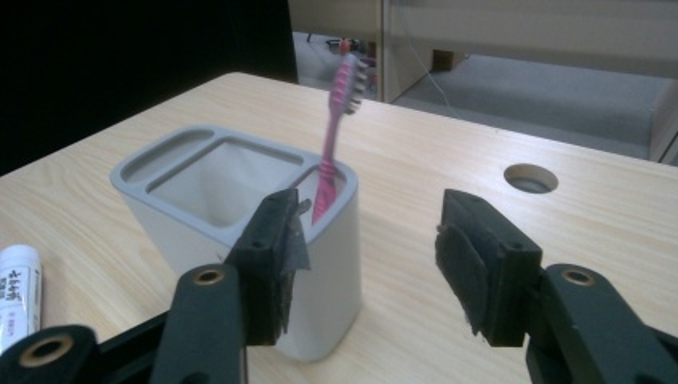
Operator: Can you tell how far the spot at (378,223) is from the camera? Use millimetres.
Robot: 319
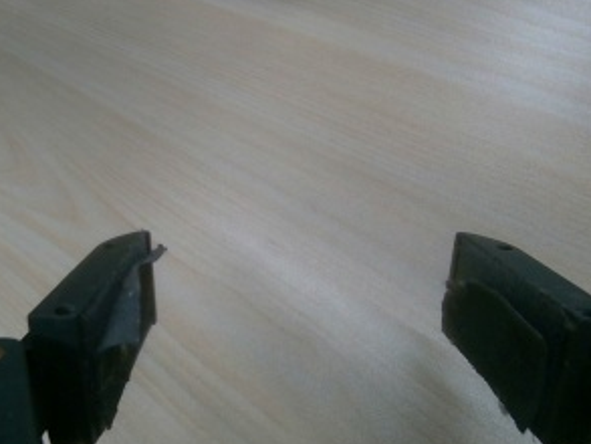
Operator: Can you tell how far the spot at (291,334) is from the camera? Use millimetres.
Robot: 133
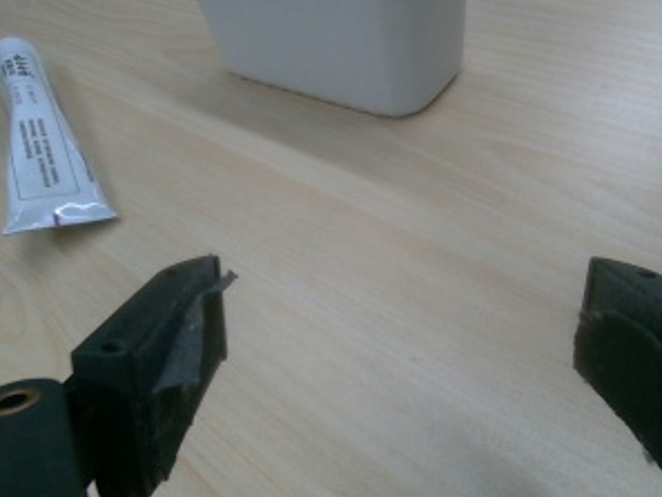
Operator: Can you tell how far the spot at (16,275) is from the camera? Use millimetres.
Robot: 230
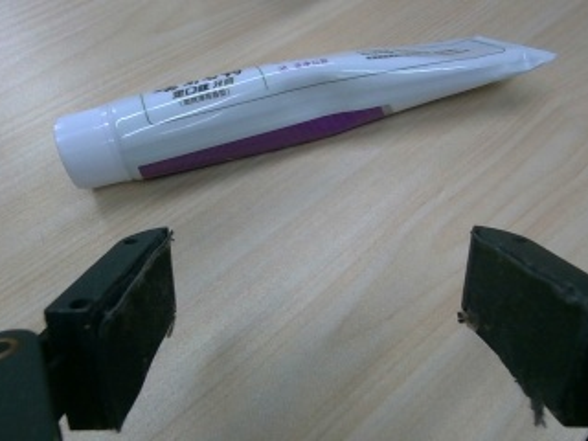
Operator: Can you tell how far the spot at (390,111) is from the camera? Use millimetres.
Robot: 166
